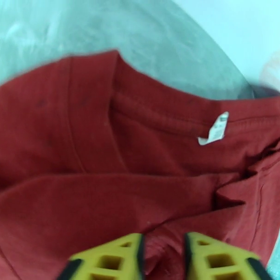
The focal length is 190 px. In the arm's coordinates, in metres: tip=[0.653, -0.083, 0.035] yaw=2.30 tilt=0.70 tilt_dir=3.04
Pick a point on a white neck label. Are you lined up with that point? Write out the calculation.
White neck label: pixel (213, 128)
Spot straight below the gripper: (150, 225)
Error right in the image ≈ 0.049 m
Error up in the image ≈ 0.058 m
Image right, in the arm's axes = (cos(yaw), sin(yaw)) = (cos(2.30), sin(2.30)) = (-0.666, 0.746)
Image up, in the arm's axes = (-sin(yaw), cos(yaw)) = (-0.746, -0.666)
Move = error right × image right + error up × image up = 0.049 × (-0.666, 0.746) + 0.058 × (-0.746, -0.666) = (-0.076, -0.002) m
New position = tip + move = (0.653, -0.083) + (-0.076, -0.002) = (0.577, -0.085) m
Length of the move = √((-0.076)² + (-0.002)²) = 0.076 m
Lined up (within 0.02 m)? 0.076 ≥ 0.02, so no
